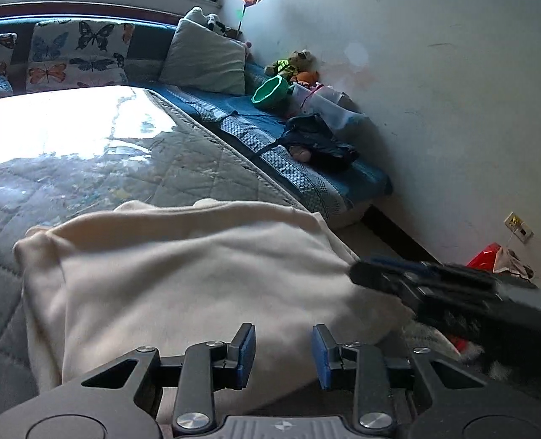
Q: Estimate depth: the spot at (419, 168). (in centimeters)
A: Roughly 168.6 centimeters.
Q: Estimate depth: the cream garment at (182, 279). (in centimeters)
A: Roughly 19.4 centimeters.
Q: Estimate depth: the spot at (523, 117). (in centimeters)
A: Roughly 122.9 centimeters.
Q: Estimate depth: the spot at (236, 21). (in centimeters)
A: Roughly 236.0 centimeters.
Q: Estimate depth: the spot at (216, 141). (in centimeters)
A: Roughly 45.2 centimeters.
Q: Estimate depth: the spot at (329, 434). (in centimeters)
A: Roughly 5.0 centimeters.
